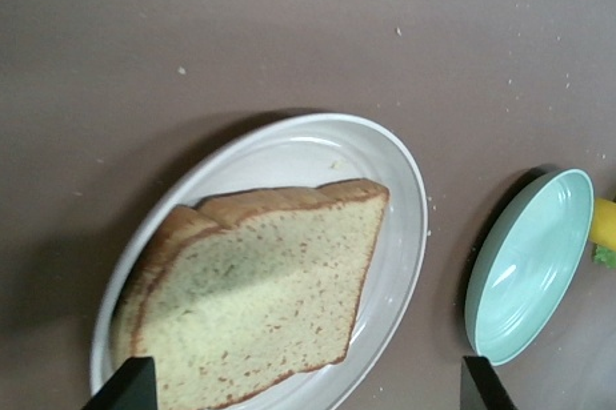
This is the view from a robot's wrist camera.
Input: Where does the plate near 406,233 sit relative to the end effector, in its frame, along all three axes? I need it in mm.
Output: Looks like 50 mm to the right, 9 mm up and 165 mm forward.
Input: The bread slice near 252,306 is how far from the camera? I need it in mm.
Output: The depth is 253 mm.
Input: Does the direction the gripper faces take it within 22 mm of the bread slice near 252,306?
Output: no
